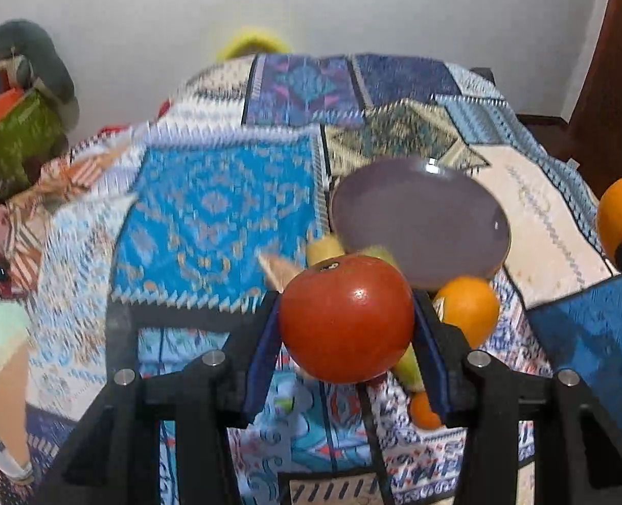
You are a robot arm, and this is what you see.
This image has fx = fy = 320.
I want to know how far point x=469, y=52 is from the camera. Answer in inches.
47.1
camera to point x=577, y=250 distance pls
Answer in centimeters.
28.3
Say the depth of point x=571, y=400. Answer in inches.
2.0
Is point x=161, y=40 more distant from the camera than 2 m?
no
